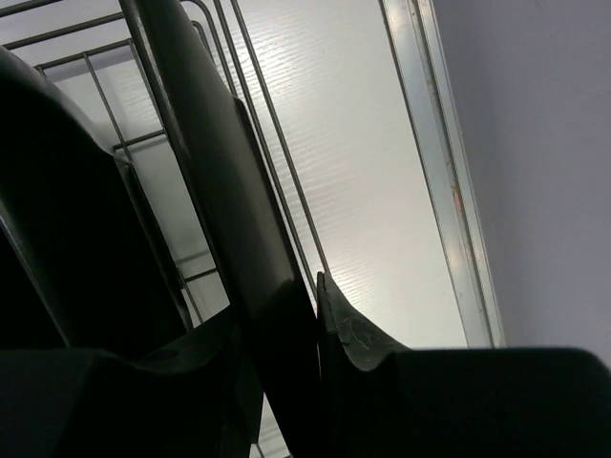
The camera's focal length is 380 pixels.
The depth of the spot at (318,176) is 0.31 m.
From the spot at (318,176) to the spot at (525,137) it is 0.16 m.
Of the two, the pale rail located at (441,181) and the spot at (293,50), the one nearest the camera is the spot at (293,50).
Ranking the spot at (462,428) and the spot at (295,66) by depth, the farther comes out as the spot at (295,66).
Looking through the camera, the spot at (414,22) is about 0.31 m away.
